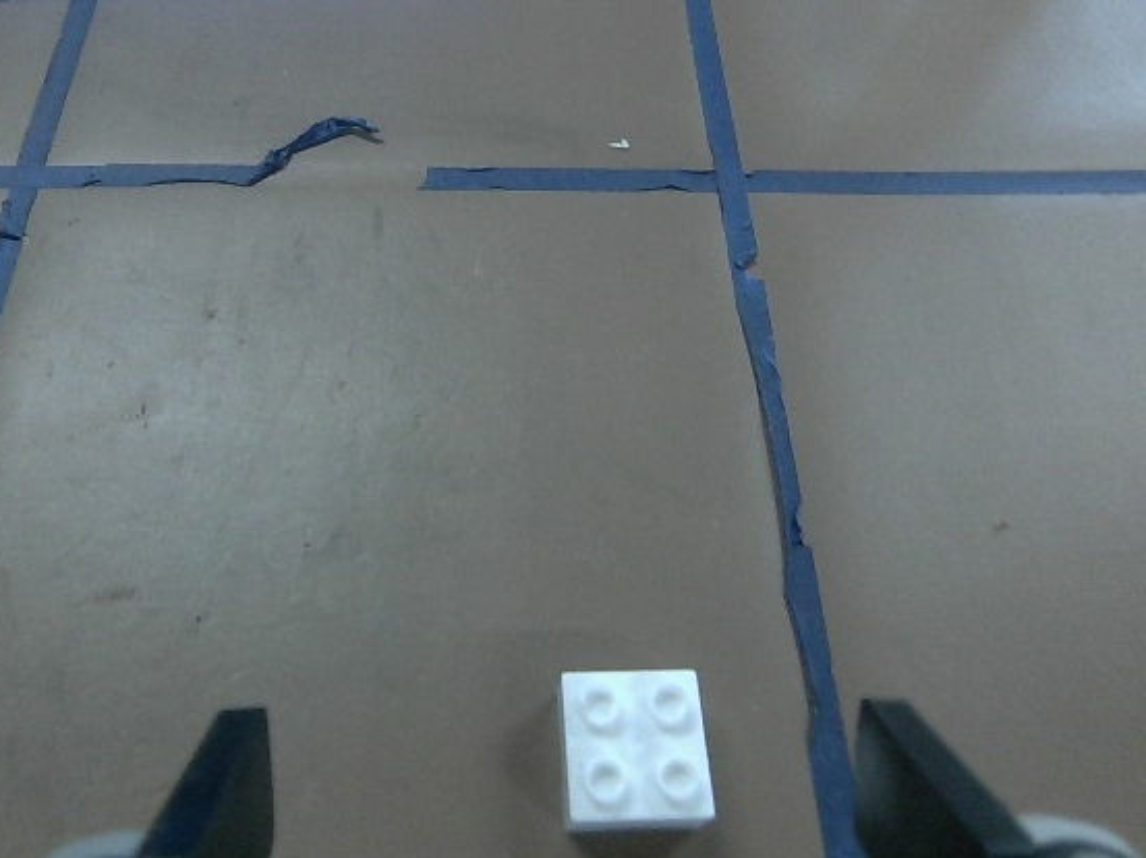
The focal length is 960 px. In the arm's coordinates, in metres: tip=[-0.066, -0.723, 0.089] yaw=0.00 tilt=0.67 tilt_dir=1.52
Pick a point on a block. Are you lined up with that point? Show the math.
Block: at (633, 724)
Going straight down, the gripper lands at: (528, 805)
Error right in the picture ~ 0.023 m
Error up in the picture ~ 0.013 m
Picture right, in the arm's axes = (cos(yaw), sin(yaw)) = (cos(0.00), sin(0.00)) = (1.000, 0.000)
Picture up, in the arm's axes = (-sin(yaw), cos(yaw)) = (0.000, 1.000)
Move = error right * picture right + error up * picture up = 0.023 * (1.000, 0.000) + 0.013 * (0.000, 1.000) = (0.023, 0.013) m
New position = tip + move = (-0.066, -0.723) + (0.023, 0.013) = (-0.043, -0.710) m
Length of the move = sqrt(0.023**2 + 0.013**2) = 0.026 m
Lined up (within 0.02 m)? 0.026 >= 0.02, so no
